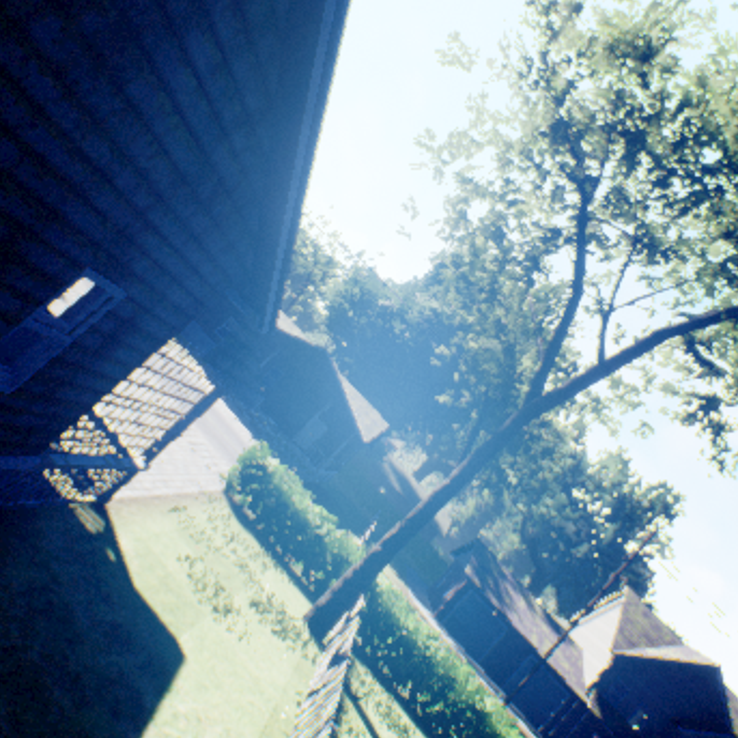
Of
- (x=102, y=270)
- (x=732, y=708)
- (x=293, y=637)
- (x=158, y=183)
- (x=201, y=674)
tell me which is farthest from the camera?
(x=732, y=708)

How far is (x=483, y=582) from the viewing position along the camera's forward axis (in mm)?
48379

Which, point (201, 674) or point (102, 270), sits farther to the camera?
point (201, 674)

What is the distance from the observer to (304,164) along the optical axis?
7.17m

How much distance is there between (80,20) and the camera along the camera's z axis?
4.36 m

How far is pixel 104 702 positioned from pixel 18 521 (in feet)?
9.91

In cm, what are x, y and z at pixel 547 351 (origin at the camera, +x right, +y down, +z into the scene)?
(530, -61, 2019)

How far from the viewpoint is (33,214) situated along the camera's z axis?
5.62 m

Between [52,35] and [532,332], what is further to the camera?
[532,332]

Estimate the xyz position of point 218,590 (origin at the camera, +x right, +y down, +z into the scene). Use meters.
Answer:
(-3.16, 4.57, 15.67)

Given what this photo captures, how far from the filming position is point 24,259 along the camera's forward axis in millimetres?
6023

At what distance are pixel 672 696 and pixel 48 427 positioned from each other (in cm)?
4930

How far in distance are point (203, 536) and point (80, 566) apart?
21.9ft

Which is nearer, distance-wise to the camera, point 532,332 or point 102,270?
point 102,270

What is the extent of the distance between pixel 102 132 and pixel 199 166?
1478 millimetres

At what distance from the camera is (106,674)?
381 inches

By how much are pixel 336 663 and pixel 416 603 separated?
3155cm

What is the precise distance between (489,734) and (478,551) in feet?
98.3

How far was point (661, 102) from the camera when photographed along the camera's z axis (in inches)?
629

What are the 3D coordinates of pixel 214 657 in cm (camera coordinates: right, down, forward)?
(-265, 488, 1295)

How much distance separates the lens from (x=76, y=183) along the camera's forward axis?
5.68 m

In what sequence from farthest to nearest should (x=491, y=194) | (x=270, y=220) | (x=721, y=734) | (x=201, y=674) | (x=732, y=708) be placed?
(x=732, y=708) > (x=721, y=734) > (x=491, y=194) > (x=201, y=674) > (x=270, y=220)

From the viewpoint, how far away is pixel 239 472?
24.1 metres
